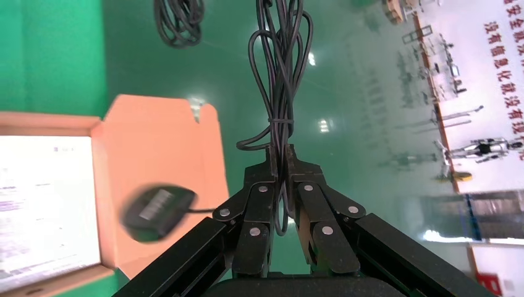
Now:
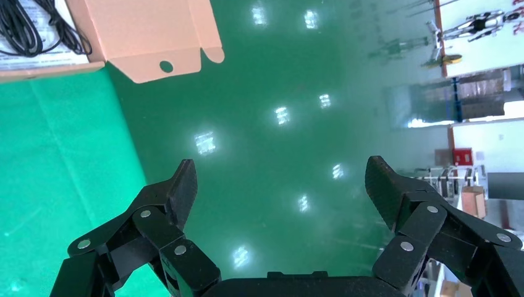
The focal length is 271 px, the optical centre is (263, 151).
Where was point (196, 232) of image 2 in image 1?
out of view
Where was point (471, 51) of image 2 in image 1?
[480, 171]
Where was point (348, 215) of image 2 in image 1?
out of view
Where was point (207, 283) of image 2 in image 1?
on the gripper
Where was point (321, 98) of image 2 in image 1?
hidden
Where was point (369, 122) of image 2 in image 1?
hidden
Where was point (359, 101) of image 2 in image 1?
hidden
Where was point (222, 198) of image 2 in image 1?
out of view
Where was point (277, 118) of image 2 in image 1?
hidden
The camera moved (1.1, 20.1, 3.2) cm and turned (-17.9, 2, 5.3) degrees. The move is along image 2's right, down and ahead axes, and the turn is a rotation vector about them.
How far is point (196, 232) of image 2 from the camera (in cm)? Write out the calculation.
Same point in image 1: out of view, so can't triangulate
Depth by eye ≈ 57.8 cm
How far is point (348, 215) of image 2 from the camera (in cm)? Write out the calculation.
Same point in image 1: out of view, so can't triangulate
Depth by eye ≈ 117.7 cm
